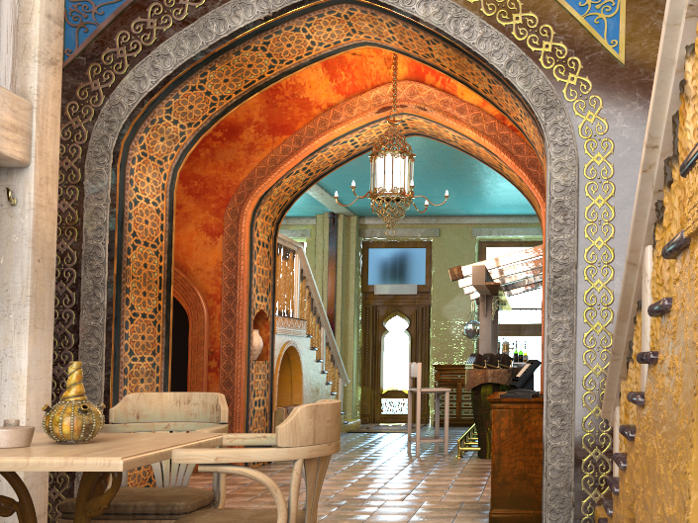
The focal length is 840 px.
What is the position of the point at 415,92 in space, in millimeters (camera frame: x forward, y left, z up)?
(10269, -777, 2006)

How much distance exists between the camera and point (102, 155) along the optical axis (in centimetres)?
754

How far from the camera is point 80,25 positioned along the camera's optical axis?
780 centimetres

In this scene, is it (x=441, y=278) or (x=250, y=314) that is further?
(x=441, y=278)

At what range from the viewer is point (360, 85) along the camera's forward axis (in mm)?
10447

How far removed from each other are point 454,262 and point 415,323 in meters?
1.57

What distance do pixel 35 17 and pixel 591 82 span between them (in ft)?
13.1

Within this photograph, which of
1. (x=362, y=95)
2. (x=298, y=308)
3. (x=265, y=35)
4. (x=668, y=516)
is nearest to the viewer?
(x=668, y=516)

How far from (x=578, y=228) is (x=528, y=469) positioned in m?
2.00

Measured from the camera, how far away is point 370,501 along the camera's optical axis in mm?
7972

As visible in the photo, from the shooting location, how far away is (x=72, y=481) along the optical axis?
7366mm

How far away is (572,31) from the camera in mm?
6899

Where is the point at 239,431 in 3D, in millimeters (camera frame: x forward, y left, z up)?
(10352, 1251, -2042)

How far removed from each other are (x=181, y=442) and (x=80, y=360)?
13.1 ft

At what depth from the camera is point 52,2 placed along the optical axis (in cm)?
560

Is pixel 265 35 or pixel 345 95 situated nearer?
pixel 265 35

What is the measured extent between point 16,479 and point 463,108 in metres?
7.61

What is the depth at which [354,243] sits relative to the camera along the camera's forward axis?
59.3 feet

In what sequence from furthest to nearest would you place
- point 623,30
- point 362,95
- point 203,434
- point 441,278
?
point 441,278 → point 362,95 → point 623,30 → point 203,434

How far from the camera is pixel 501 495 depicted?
6649 millimetres

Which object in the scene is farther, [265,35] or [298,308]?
[298,308]

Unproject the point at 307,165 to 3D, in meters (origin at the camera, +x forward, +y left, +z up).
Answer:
(11.04, 0.50, 1.19)

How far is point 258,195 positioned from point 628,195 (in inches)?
206
